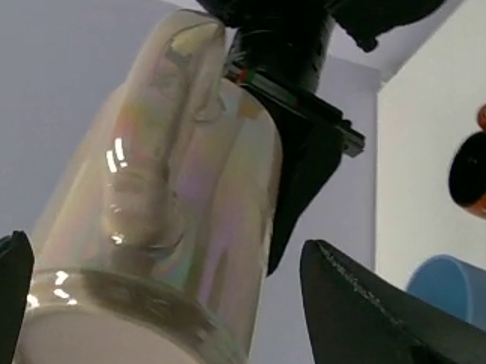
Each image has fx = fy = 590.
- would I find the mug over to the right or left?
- Left.
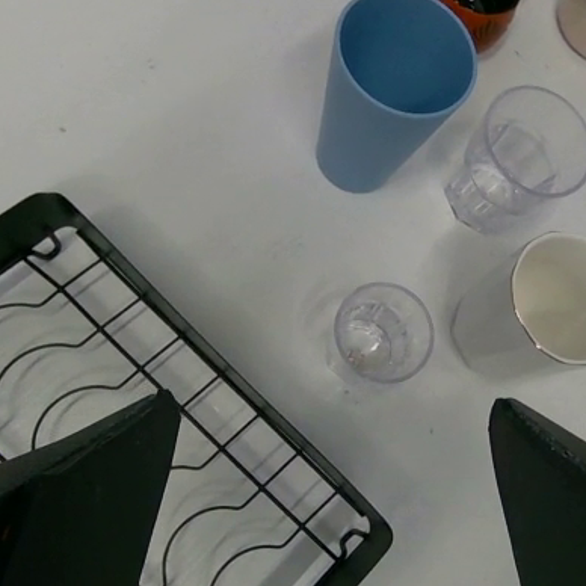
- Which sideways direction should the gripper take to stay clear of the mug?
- Left.
